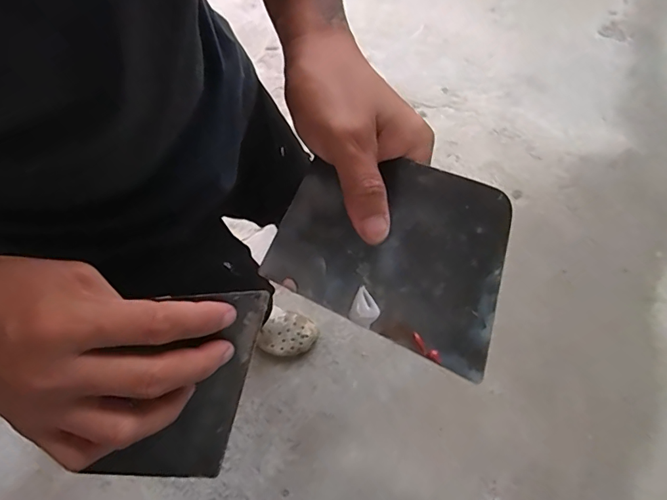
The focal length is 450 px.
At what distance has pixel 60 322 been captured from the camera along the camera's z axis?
0.665 ft

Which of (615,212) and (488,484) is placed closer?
(488,484)

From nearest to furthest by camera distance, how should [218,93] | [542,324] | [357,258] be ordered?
[357,258] → [218,93] → [542,324]

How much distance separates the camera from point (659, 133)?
132.6 cm

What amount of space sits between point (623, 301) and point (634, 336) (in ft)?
0.290

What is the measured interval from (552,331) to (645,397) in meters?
0.241

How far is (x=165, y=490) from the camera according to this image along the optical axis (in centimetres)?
102.0

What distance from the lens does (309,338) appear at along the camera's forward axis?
3.580 feet

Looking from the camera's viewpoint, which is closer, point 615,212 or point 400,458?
point 400,458

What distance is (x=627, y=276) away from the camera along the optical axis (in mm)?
1159

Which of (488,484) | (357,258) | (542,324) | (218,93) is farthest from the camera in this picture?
(542,324)

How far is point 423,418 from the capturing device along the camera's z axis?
1063 millimetres

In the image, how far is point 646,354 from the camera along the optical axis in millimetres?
1097

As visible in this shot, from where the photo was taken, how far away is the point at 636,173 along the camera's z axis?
1244 mm

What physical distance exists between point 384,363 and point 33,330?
3.184 feet

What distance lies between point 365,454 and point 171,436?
33.92 inches

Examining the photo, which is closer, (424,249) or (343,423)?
(424,249)

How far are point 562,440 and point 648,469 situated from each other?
0.180 metres

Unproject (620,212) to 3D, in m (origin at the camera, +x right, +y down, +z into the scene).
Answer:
(0.765, -0.099, 1.212)

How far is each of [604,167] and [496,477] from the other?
85.8 cm

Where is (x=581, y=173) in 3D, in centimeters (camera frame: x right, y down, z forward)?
(68.8, -21.2, 125.8)

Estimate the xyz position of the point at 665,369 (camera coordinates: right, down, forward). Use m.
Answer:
(0.791, 0.284, 1.082)

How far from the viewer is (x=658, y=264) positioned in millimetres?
1162
